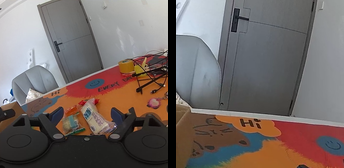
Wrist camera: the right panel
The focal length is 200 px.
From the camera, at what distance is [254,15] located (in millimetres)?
1793

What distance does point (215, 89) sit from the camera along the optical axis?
0.901 metres

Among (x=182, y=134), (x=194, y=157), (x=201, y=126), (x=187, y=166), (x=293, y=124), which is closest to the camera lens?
(x=182, y=134)

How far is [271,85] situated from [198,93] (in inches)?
47.77

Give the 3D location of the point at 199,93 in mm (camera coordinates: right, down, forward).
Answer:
(-286, 41, 897)

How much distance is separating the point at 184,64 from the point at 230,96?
114.6cm

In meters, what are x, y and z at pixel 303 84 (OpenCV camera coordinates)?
(0.446, -0.003, 1.970)

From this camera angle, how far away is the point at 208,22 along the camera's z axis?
173.0cm

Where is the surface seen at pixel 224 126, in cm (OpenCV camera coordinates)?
(-8.1, 9.8, 44.0)

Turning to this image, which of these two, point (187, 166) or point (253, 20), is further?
point (253, 20)

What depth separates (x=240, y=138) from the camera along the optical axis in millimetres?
403

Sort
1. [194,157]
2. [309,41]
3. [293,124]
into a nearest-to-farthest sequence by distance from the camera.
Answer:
[194,157] < [293,124] < [309,41]

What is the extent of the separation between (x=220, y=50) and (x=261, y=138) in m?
1.522

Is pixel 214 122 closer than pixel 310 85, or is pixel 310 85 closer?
pixel 214 122

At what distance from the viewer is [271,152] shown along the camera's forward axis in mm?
379

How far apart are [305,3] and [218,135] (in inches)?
71.49

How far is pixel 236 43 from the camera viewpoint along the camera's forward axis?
1841 mm

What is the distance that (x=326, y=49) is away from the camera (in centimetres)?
162.4

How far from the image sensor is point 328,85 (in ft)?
5.012

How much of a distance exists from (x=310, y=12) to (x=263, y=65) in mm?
755

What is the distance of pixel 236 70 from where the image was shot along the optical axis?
1922 millimetres

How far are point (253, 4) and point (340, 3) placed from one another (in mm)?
793
